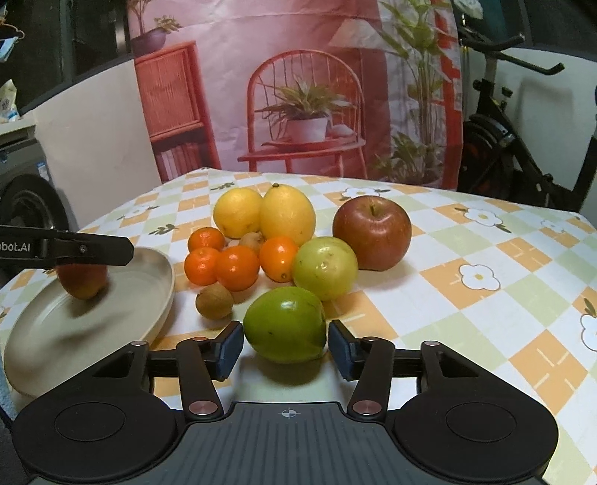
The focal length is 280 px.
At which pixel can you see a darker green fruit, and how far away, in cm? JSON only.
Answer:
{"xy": [286, 325], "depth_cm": 13.0}

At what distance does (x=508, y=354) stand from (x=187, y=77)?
3.087ft

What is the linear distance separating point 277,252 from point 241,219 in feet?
0.258

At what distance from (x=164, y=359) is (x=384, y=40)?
1.096m

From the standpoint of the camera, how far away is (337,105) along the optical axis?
0.825 m

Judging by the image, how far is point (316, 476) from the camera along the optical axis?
0.122 feet

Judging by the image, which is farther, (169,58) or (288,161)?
(288,161)

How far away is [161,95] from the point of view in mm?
686

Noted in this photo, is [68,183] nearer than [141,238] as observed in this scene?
No

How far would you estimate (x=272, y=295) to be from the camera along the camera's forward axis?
0.139 meters

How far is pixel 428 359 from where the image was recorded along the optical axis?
0.075 metres

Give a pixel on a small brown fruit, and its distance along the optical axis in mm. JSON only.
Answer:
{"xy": [215, 300], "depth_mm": 191}

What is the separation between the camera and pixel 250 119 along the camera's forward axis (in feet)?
2.622

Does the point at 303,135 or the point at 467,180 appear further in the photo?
the point at 467,180

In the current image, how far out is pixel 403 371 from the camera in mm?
84

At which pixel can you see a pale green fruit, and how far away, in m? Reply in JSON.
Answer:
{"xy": [325, 269], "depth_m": 0.183}

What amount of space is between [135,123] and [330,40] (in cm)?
82.9

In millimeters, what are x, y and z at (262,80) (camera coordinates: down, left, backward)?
(-565, 74, -738)

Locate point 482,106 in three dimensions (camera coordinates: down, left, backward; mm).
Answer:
(-675, -849, -844)

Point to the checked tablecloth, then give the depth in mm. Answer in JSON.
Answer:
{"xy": [485, 306], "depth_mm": 170}

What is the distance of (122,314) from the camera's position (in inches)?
8.40
